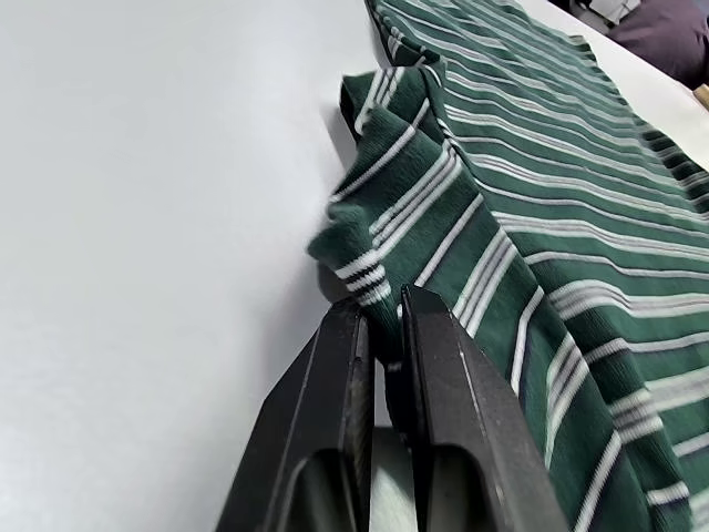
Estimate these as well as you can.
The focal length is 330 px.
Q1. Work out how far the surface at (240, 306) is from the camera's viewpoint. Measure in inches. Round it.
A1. Approx. 4 in

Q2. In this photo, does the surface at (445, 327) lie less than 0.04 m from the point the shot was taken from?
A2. No

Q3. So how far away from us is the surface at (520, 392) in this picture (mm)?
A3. Approx. 102 mm

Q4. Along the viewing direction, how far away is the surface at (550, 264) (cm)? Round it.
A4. Approx. 15 cm

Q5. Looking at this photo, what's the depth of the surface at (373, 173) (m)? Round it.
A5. Approx. 0.12 m

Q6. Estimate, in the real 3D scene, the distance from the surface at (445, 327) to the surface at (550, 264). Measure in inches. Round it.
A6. Approx. 4 in

